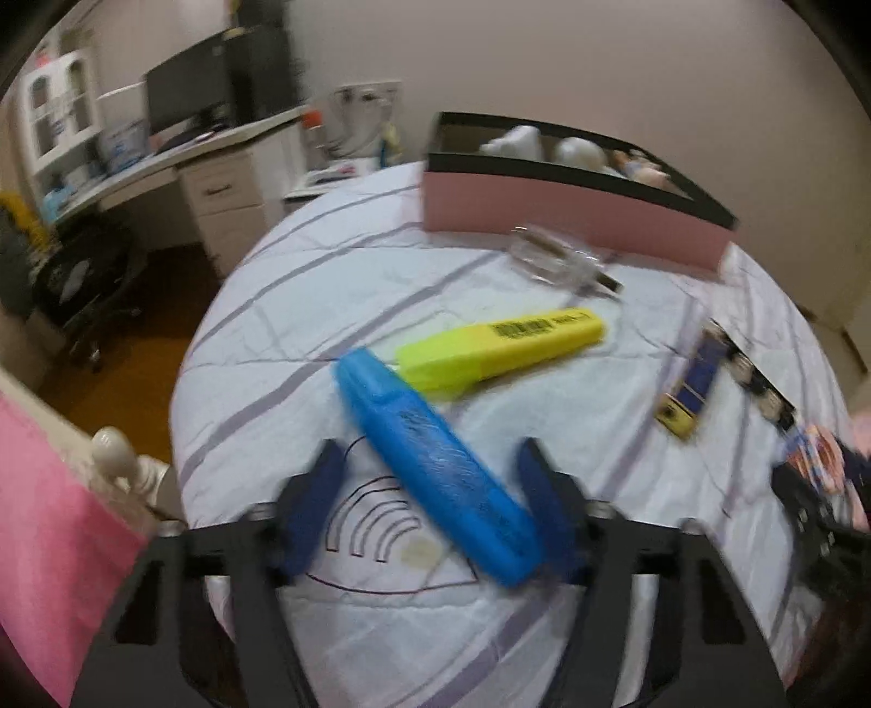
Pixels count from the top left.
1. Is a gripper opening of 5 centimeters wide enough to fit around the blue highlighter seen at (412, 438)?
Yep
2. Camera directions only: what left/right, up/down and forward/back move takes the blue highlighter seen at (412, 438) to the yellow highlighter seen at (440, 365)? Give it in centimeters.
0.9 centimeters right, 2.3 centimeters up and 2.5 centimeters forward
